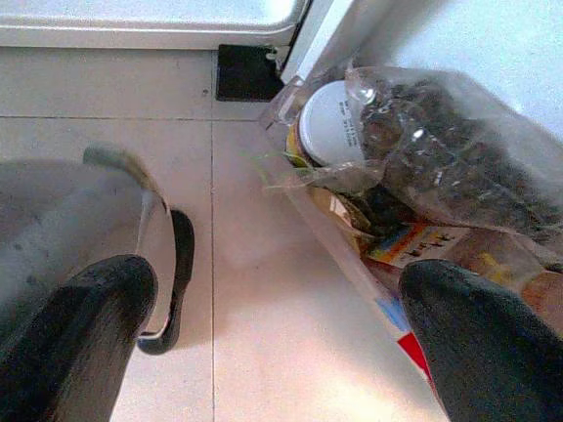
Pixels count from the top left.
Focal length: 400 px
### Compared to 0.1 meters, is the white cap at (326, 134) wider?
no

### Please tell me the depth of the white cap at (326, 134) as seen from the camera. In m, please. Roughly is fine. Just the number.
0.34

